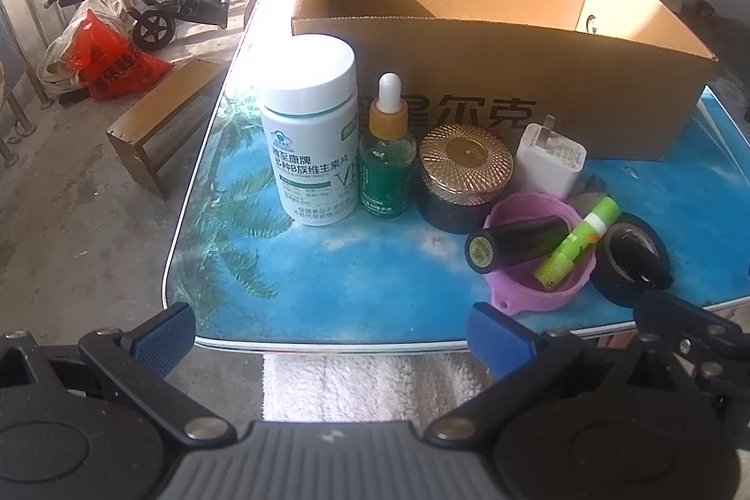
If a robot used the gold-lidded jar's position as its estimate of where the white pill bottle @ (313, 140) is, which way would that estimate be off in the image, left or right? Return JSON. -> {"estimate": "right"}
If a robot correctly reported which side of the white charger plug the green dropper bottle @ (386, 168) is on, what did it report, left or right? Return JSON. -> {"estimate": "left"}
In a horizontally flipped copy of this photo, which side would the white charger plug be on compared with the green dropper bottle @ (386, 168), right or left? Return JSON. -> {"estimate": "left"}
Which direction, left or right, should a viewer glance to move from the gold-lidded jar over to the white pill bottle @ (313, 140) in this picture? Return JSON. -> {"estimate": "left"}
